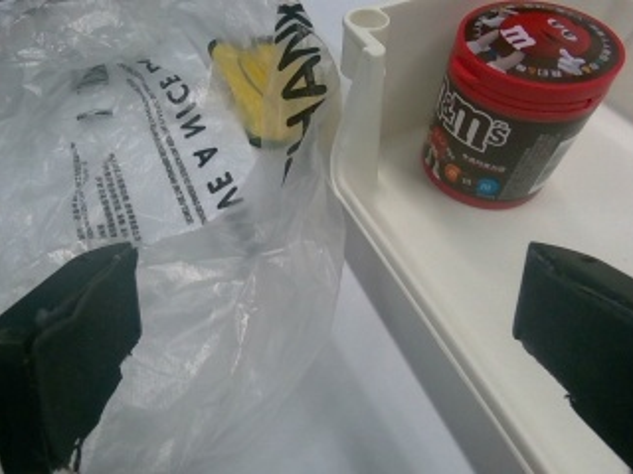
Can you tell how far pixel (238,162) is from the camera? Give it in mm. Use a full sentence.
The depth of pixel (238,162) is 238 mm.
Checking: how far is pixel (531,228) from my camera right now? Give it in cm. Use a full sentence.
The estimated depth of pixel (531,228) from the camera is 21.8 cm.
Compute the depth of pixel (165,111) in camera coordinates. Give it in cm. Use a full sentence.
Looking through the camera, pixel (165,111) is about 25.0 cm away.
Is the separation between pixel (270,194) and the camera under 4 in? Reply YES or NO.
NO.
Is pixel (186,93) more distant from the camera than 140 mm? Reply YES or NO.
YES.
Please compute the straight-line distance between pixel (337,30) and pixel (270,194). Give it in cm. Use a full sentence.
The straight-line distance between pixel (337,30) and pixel (270,194) is 17.3 cm.
